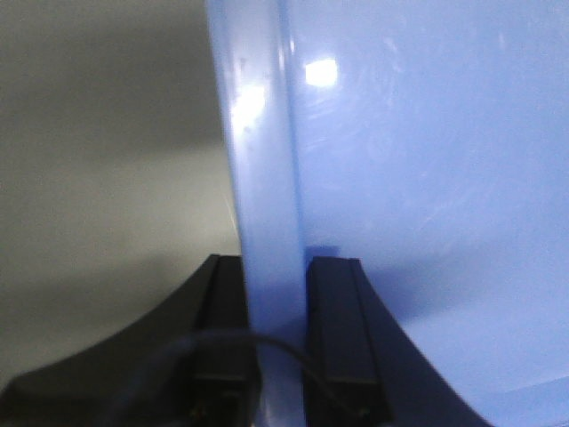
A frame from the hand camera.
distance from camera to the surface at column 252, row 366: 81 mm
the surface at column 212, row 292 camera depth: 95 mm
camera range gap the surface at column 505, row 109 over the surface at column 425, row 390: 57 mm
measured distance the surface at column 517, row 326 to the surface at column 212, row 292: 107 mm
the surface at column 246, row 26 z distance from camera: 77 mm
